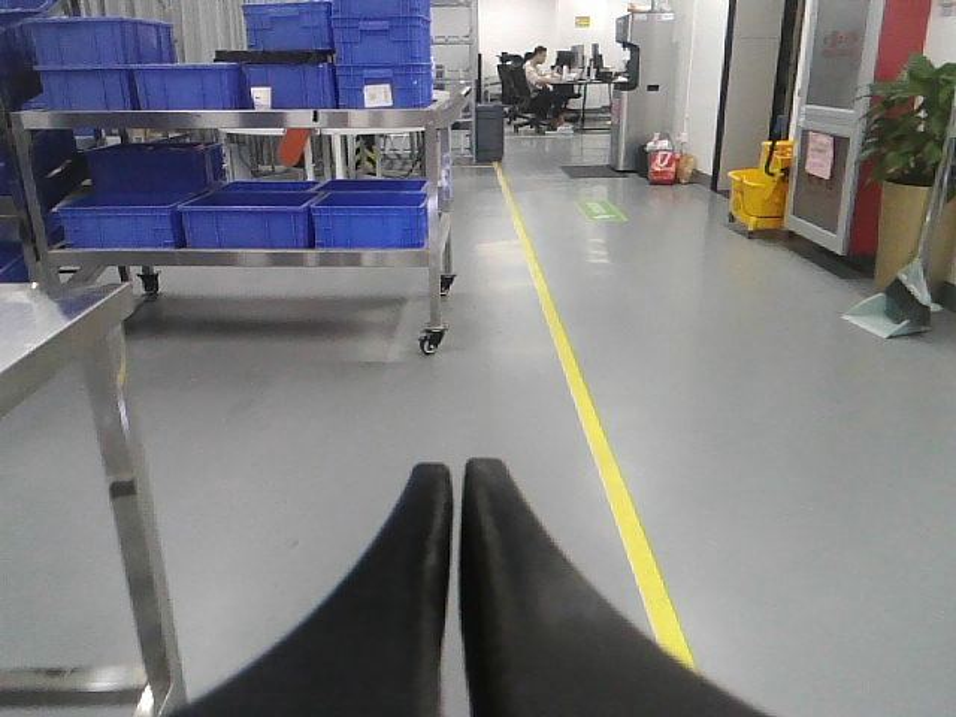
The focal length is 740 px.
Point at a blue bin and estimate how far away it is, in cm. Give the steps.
Pixel: (353, 220)
Endpoints: (314, 220), (427, 220)
Apparent span = 427 - 314 = 113 px
True span ~ 40.8 cm
Distance = focal length * true span / apparent span = 740 * 40.8 / 113 = 267.2 cm
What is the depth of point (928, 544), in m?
1.65
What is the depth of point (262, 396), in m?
2.37
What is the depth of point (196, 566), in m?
1.58
